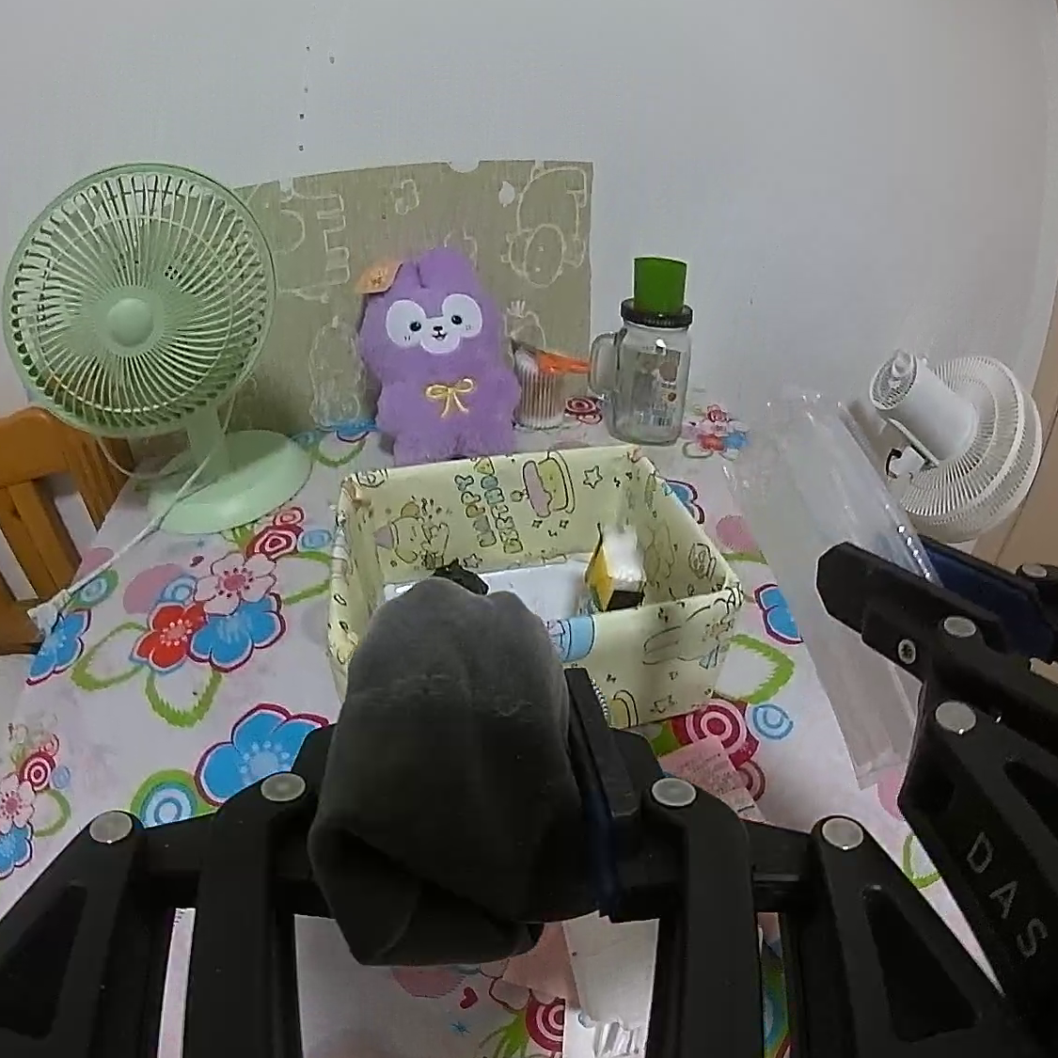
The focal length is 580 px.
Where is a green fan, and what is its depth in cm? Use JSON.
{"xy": [138, 299], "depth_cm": 32.7}
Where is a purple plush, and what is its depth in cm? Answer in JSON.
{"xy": [431, 338], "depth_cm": 51.9}
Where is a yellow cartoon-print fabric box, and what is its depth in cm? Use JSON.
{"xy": [504, 512], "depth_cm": 38.5}
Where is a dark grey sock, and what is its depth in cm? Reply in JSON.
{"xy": [447, 838], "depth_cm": 6.8}
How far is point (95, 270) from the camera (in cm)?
30.9
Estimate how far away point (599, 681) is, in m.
0.27
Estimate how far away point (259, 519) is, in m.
0.51
